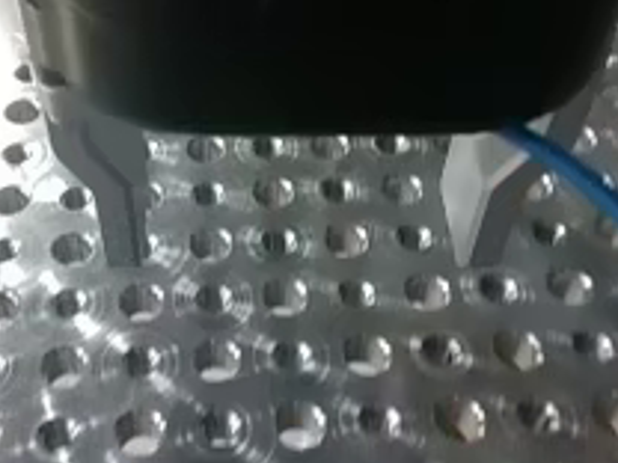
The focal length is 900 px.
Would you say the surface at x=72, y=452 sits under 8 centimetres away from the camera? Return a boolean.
false
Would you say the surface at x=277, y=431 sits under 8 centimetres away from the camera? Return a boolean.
false
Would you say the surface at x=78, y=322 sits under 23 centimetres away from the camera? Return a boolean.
true
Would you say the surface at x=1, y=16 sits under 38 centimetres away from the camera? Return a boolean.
true
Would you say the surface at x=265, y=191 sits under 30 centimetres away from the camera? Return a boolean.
true
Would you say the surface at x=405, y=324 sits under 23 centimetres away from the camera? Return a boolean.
true
